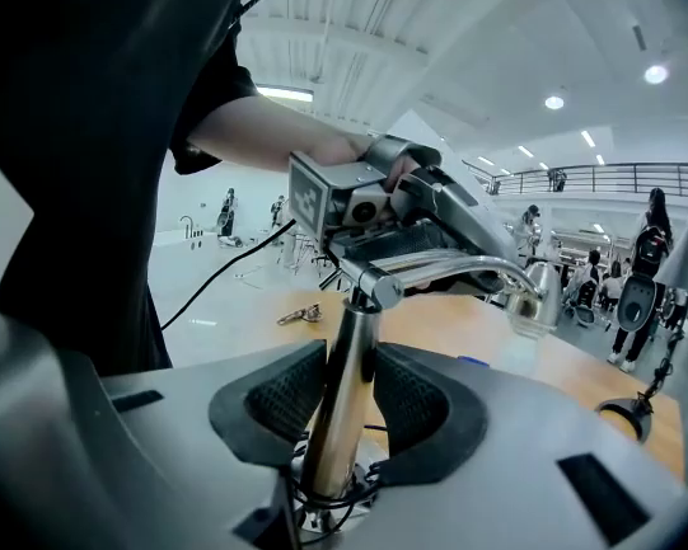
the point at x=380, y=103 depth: 2113mm
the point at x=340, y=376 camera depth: 96mm
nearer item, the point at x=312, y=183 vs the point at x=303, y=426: the point at x=303, y=426
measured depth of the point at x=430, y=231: 139mm
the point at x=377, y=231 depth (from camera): 145mm
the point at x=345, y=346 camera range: 95mm
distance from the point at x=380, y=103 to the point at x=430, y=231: 3165mm
